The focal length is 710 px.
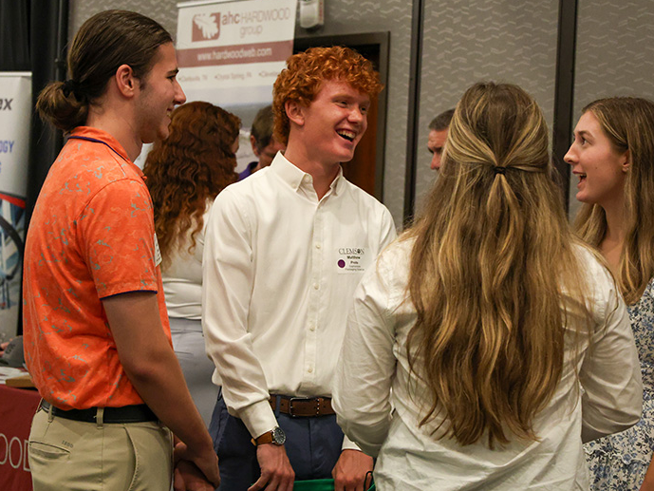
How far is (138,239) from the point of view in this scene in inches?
52.6

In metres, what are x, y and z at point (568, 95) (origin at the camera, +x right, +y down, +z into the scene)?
(1.28, -0.79, 3.73)

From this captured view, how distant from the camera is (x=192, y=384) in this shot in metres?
2.67

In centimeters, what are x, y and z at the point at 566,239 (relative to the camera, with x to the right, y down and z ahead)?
(42, -1, 124)

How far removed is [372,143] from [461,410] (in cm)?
381

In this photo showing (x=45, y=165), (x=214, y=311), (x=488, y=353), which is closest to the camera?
(x=488, y=353)

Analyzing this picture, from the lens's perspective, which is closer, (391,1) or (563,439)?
(563,439)

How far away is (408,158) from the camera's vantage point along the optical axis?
14.8 ft

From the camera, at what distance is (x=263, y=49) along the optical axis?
4.39 m

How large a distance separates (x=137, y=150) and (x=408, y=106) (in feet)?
10.5

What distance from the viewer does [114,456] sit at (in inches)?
53.3

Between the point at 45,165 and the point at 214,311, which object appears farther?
the point at 45,165

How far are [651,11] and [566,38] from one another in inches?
20.0

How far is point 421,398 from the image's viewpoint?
124 centimetres

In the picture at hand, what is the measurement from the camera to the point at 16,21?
5.87 metres

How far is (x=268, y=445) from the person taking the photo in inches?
66.8

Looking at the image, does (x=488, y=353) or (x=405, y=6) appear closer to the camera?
(x=488, y=353)

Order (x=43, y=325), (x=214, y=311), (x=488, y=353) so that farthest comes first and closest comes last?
1. (x=214, y=311)
2. (x=43, y=325)
3. (x=488, y=353)

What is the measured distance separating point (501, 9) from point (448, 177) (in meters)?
3.39

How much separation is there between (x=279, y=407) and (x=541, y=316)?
84 centimetres

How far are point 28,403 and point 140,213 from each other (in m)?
1.60

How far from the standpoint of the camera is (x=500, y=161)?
125 cm

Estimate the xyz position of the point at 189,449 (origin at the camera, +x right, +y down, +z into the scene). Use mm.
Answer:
(-287, 426, 1491)
